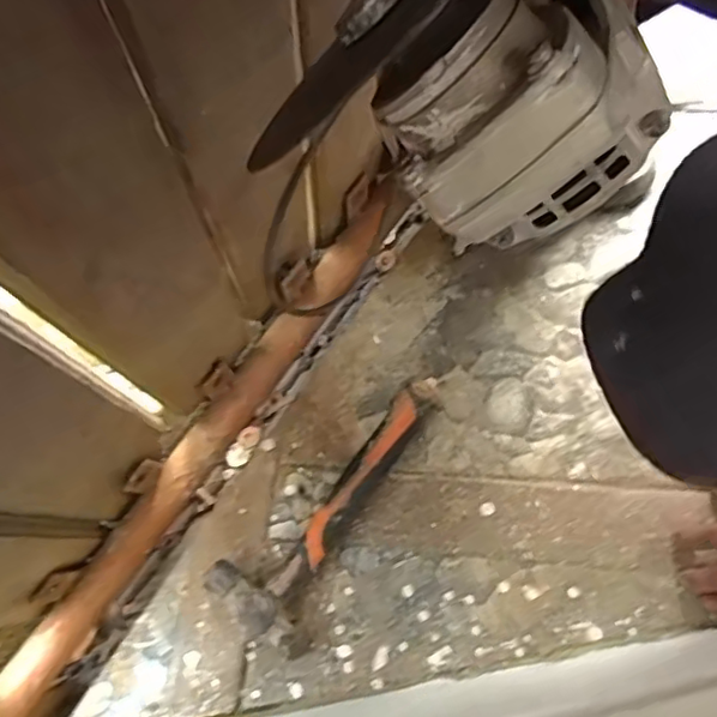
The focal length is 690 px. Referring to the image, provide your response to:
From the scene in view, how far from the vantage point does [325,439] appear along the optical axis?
67.8 cm

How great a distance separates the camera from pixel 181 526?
0.791 m

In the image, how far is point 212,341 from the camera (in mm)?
624

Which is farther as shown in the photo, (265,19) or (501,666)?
(501,666)

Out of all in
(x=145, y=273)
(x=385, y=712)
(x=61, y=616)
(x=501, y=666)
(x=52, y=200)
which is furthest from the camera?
(x=61, y=616)

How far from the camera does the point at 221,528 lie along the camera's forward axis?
66.5cm

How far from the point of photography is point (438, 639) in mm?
592

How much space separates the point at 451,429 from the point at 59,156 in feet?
1.464

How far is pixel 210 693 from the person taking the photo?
2.009ft

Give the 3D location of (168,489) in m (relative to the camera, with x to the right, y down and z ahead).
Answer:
(-0.185, 0.128, 0.677)

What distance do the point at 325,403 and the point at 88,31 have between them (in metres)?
0.467

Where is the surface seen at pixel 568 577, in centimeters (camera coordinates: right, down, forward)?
(17.9, 18.6, 59.1)

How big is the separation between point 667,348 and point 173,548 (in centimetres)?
64.7

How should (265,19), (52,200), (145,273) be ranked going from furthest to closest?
(145,273), (265,19), (52,200)

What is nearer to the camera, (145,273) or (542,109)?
(542,109)

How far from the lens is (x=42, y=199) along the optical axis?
0.308 m

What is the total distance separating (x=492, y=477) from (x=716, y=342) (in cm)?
38.4

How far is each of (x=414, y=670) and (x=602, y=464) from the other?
0.242 m

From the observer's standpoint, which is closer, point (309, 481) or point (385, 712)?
point (385, 712)

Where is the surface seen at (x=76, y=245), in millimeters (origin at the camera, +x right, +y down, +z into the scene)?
(-141, -57, 348)

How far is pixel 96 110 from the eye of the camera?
30.9 cm

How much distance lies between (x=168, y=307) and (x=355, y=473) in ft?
0.794

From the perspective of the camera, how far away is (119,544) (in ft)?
2.172
